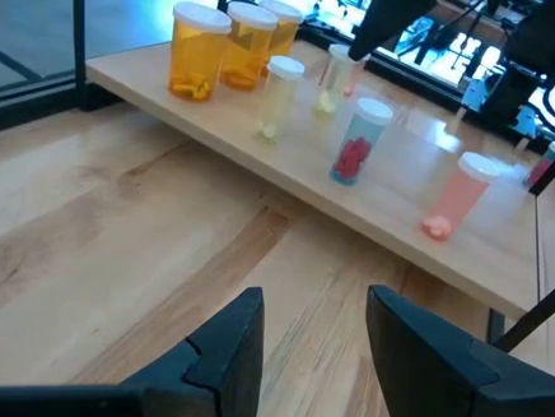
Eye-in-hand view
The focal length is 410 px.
> Which is the closer of the two, the white cap near (215, 23) or the pink bottle near (475, 174)?
The pink bottle
> How wide should I open the fingers to get around the pink bottle near (475, 174)?
2.3 cm
> What's the end-to-end length of the pink bottle near (475, 174)?
6.4 cm
> Report the depth value at the yellowish bottle near (287, 69).
29.0 cm
